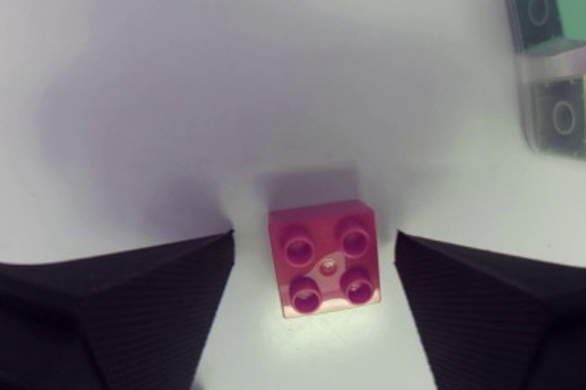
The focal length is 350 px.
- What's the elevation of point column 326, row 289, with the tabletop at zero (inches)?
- 0.8 inches.
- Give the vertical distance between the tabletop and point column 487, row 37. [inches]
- 0.0 inches.
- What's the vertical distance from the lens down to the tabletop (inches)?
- 4.5 inches.
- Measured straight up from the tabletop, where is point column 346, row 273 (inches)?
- 0.8 inches.
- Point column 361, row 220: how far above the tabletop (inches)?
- 0.8 inches.
